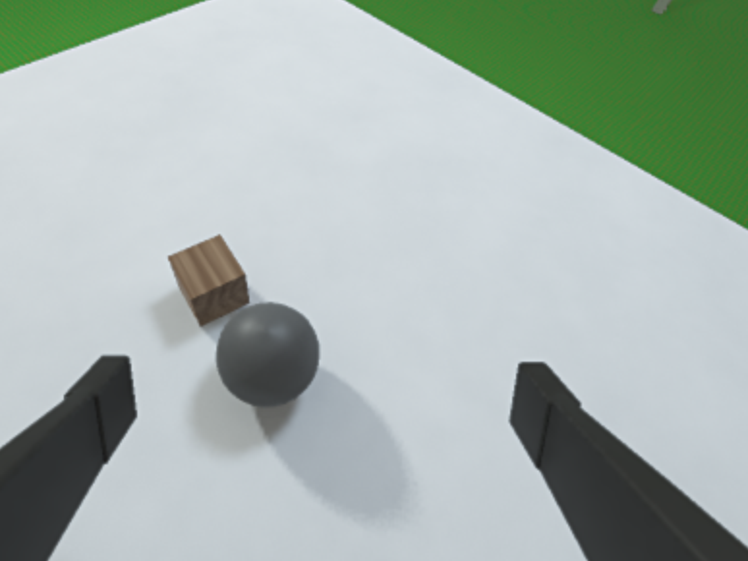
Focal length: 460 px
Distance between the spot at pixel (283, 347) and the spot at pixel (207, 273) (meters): 0.057
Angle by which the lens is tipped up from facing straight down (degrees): 34
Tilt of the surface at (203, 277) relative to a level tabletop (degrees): 0
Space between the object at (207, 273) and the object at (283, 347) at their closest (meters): 0.016
